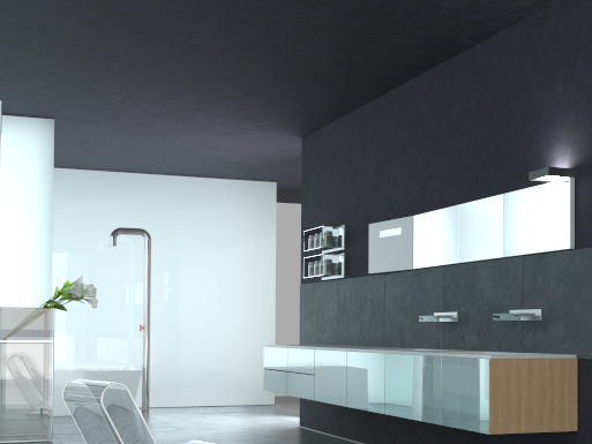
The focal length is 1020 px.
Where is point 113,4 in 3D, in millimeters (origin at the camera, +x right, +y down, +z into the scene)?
(-1405, -1686, 8276)

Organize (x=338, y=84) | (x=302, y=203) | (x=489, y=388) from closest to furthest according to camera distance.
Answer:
(x=489, y=388) → (x=338, y=84) → (x=302, y=203)

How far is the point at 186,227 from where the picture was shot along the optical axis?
55.7ft

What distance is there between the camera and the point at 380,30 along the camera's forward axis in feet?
28.7

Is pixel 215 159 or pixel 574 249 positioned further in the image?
pixel 215 159

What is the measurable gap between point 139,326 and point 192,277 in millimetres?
1173

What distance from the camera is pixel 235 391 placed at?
16958 millimetres

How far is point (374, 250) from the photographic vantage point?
10792 mm

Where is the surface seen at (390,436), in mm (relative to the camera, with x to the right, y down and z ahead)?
(976, 2224, 10448)

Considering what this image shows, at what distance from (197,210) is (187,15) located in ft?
28.6

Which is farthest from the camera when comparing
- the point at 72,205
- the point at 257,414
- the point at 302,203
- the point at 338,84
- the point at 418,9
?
the point at 72,205

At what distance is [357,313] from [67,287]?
3.24 metres

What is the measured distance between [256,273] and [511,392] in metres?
10.4

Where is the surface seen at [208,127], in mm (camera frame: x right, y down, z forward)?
(-1082, -1171, 13059)

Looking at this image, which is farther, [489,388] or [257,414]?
[257,414]

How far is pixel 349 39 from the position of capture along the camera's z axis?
9.05 metres

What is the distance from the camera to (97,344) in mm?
16360

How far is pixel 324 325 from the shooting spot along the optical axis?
490 inches

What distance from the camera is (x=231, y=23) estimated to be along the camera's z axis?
8692 mm

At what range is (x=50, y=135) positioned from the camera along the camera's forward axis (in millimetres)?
12667

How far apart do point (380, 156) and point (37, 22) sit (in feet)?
12.7

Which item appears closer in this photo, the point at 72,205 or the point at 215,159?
the point at 215,159

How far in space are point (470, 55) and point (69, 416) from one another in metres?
8.57
